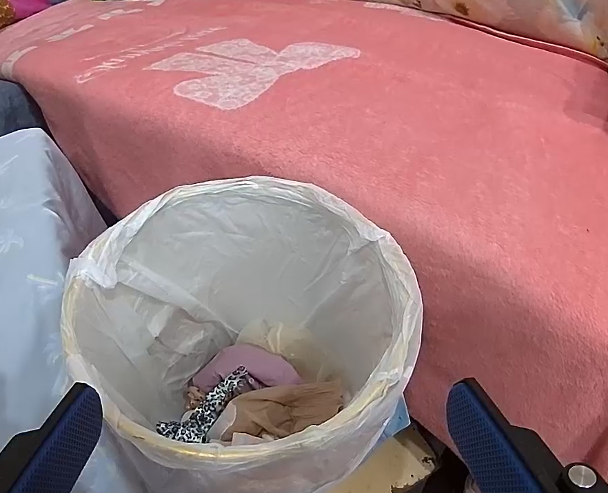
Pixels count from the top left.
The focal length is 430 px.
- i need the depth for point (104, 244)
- approximately 30.9cm
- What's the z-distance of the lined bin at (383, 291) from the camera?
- approximately 31.5cm
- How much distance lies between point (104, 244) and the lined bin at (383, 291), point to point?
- approximately 21.8cm
